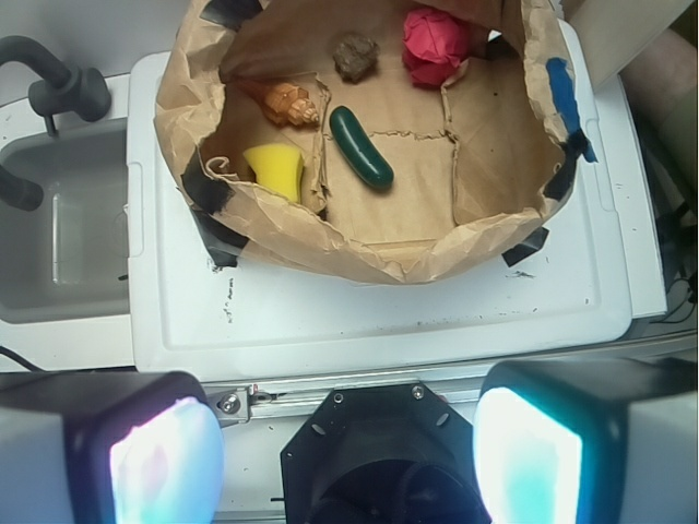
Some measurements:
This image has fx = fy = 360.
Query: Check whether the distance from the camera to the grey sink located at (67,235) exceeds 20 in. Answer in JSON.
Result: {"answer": false}
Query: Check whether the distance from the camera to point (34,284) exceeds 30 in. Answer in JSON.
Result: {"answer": false}
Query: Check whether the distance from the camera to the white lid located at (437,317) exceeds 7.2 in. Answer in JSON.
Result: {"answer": true}
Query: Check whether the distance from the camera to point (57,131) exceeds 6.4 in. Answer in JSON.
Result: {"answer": true}
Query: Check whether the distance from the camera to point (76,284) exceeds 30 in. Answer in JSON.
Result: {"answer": false}
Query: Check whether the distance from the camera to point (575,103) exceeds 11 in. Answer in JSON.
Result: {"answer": false}
